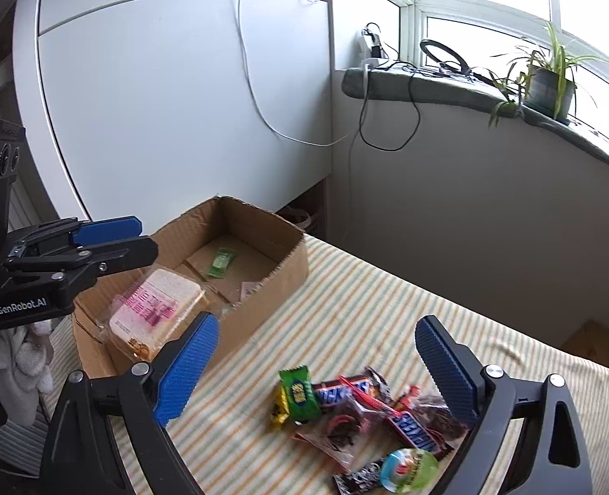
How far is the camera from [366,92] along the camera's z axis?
1.710 feet

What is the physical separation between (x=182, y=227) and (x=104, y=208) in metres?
0.140

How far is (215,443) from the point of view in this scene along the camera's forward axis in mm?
163

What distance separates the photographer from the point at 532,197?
1.290ft

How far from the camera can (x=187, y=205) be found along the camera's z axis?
421 millimetres

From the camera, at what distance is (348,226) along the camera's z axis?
0.823 m

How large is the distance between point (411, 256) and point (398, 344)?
0.551 m

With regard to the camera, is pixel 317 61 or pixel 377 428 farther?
pixel 317 61

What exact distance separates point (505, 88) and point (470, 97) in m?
0.090

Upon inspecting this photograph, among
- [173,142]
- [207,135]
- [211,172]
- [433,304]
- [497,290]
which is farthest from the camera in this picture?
[497,290]

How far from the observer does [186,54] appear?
285mm

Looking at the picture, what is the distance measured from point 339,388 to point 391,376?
2.15 inches

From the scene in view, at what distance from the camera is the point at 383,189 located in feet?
2.165

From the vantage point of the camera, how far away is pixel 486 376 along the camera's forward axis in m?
0.059

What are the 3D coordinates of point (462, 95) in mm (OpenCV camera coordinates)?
(329, -321, 394)

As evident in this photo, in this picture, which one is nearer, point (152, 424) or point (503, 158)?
point (152, 424)

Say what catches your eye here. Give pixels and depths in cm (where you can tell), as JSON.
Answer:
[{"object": "white cabinet", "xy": [167, 106], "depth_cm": 31.0}, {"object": "round green sweet", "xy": [410, 470]}, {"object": "green packet", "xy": [299, 393], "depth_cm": 18.3}, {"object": "striped cloth", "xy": [355, 315], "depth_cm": 25.7}]

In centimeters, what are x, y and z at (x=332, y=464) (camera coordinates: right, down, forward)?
(2.1, 17.5, 15.1)
